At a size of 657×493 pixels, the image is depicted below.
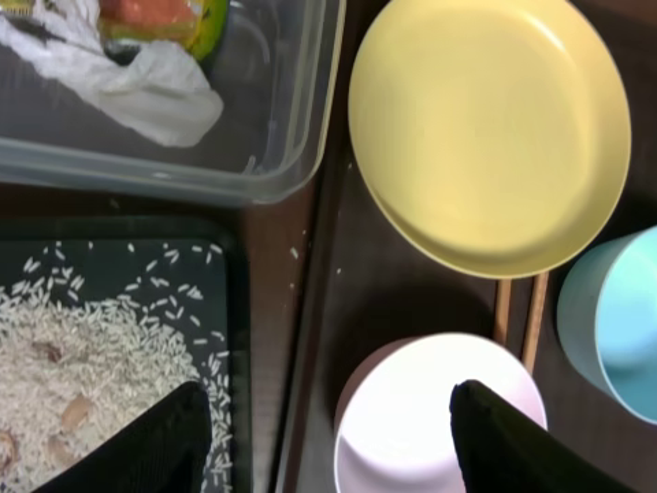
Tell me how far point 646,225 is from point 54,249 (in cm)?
37.9

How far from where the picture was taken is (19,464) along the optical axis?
219 millimetres

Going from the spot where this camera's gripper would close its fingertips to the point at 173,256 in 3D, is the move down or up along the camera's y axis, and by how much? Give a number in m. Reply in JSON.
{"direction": "up", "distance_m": 0.028}

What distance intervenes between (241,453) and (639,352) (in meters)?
0.275

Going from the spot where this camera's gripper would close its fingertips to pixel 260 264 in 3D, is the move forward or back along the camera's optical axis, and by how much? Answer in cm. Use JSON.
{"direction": "forward", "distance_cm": 15.7}

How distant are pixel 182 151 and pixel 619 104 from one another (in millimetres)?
267

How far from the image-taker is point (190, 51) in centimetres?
21.3

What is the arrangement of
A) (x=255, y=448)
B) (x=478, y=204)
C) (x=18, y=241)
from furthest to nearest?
(x=478, y=204)
(x=255, y=448)
(x=18, y=241)

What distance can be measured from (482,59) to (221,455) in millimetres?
283

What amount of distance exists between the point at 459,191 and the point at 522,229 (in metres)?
0.049

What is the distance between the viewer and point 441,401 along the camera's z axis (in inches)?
10.79

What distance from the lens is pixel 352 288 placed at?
26.3 centimetres

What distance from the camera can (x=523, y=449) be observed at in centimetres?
6.5

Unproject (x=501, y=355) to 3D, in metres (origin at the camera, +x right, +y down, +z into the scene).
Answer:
(0.093, 0.058, 0.238)

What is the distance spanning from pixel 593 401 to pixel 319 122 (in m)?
0.284

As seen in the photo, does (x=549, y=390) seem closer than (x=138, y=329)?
No

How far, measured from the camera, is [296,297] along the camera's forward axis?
0.843 feet

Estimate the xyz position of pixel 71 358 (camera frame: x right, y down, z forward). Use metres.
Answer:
(-0.129, 0.056, 0.222)

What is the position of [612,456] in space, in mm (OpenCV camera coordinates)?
(199, 147, 308)

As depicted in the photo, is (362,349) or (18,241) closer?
(18,241)

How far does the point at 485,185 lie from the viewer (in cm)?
28.1

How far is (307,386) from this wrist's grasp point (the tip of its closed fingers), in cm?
16.8

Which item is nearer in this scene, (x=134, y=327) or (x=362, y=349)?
(x=134, y=327)

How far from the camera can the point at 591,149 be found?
11.33 inches

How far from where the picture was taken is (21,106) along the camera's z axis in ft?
0.717

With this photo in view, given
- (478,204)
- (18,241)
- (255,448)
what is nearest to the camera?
(18,241)

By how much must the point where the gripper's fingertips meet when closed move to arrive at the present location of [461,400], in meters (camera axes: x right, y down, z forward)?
(0.028, -0.002, -0.005)
